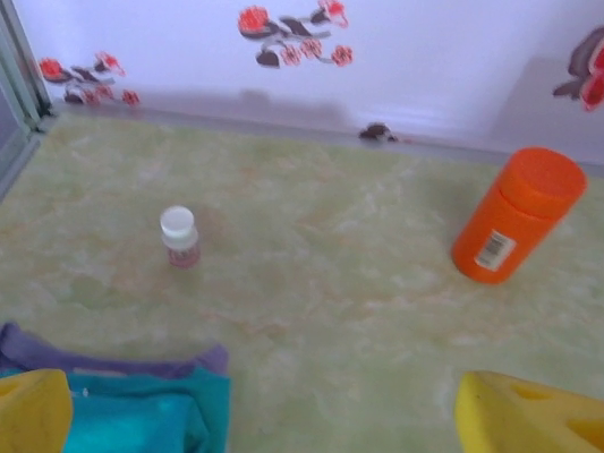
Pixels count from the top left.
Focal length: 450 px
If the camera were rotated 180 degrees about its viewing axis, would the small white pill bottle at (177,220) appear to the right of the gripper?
yes

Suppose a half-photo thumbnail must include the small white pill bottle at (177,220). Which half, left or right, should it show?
left

